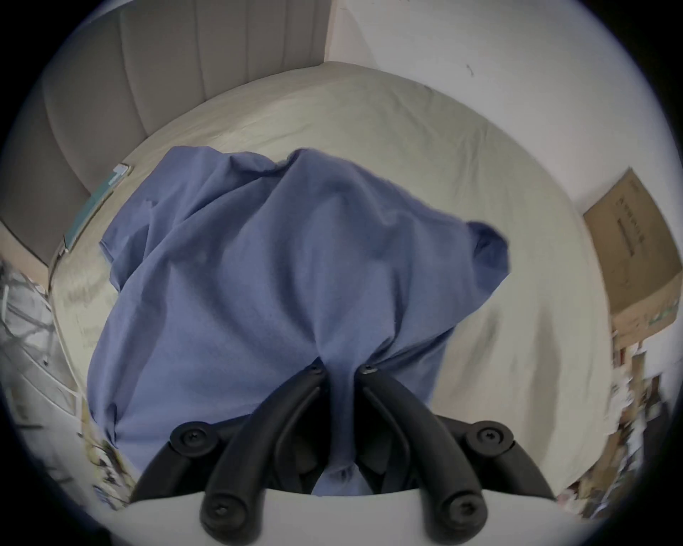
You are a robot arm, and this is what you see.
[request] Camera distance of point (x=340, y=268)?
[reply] 12.9 cm
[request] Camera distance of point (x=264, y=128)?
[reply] 21.8 cm
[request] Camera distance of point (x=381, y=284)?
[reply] 12.7 cm
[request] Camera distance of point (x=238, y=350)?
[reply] 11.0 cm
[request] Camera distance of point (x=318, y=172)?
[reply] 15.5 cm
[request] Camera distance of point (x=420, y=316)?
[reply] 12.5 cm
